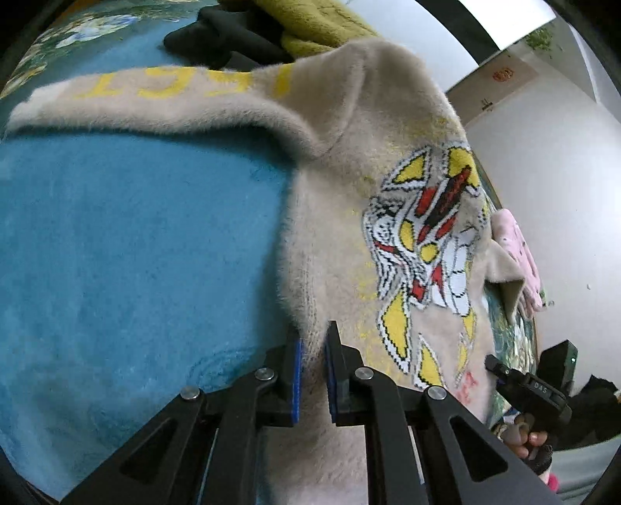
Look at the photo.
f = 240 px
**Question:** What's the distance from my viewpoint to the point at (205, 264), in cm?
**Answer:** The point at (205, 264) lies at roughly 12.5 centimeters from the camera.

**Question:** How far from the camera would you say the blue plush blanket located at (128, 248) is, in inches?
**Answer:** In camera coordinates, the blue plush blanket located at (128, 248) has a depth of 4.2 inches.

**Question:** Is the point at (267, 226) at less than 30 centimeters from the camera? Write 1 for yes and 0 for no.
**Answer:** 1

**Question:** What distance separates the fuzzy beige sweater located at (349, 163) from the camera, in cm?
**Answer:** From the lens, the fuzzy beige sweater located at (349, 163) is about 18.2 centimeters away.

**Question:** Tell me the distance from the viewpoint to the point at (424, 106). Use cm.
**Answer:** Measured from the camera, the point at (424, 106) is 15.6 centimeters away.

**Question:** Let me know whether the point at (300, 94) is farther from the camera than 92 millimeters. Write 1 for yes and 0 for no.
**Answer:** 1

